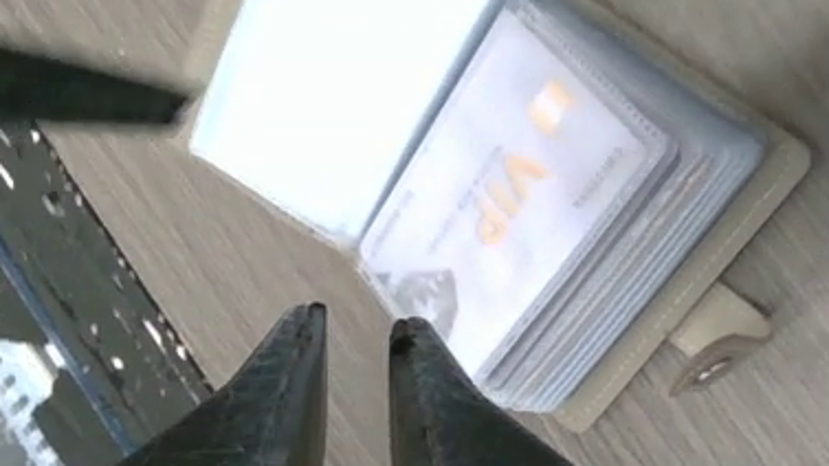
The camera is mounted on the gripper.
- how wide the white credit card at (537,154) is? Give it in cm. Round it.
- 5 centimeters
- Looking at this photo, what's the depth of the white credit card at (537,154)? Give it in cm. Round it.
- 23 centimeters
